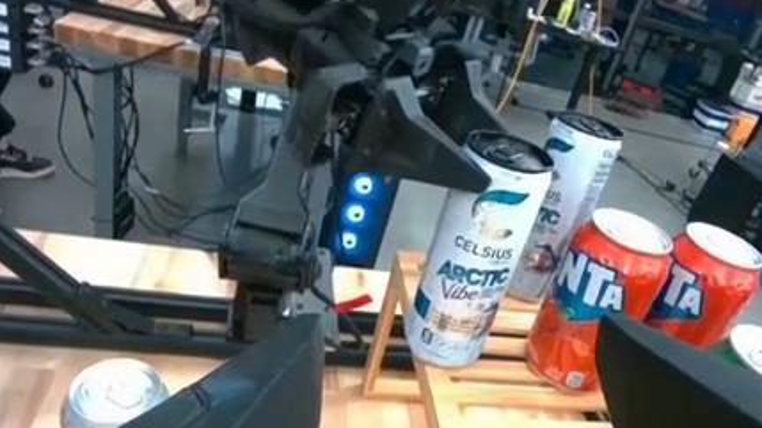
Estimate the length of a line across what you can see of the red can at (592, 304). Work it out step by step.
True size ~ 12.6 cm
Opposite edges: (549, 379), (641, 219)
Size in pixels = sqrt((641 - 549)**2 + (379 - 219)**2) = 185 px
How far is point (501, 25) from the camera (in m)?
3.69
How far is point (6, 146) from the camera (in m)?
2.17
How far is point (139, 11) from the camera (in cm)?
145.3
